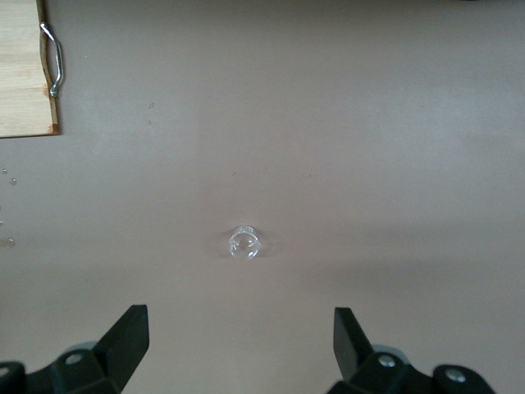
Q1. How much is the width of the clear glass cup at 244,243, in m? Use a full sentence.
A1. For the clear glass cup at 244,243, the width is 0.06 m.

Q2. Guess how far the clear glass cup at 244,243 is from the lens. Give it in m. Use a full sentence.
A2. From where the picture was taken, the clear glass cup at 244,243 is about 0.57 m away.

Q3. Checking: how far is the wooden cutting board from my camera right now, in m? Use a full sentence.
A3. From where the picture was taken, the wooden cutting board is about 0.52 m away.

